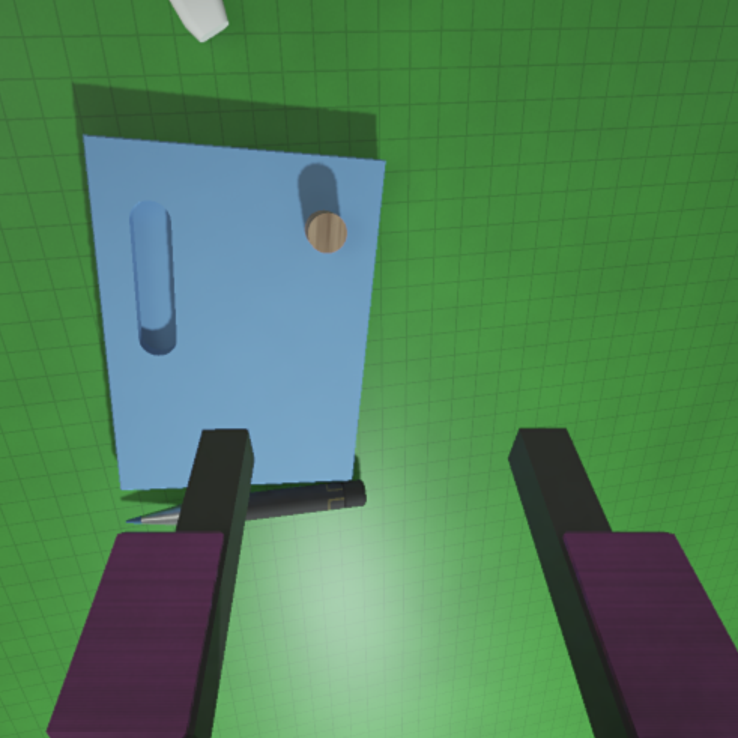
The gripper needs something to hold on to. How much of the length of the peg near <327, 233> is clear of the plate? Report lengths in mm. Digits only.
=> 11
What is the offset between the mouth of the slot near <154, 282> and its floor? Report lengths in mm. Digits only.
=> 7
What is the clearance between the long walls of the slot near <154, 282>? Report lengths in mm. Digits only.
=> 14
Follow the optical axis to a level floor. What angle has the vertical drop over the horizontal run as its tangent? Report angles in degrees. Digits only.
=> 62
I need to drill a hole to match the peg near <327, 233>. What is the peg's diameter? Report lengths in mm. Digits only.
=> 15
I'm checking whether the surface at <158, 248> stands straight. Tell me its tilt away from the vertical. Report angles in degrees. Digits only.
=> 90
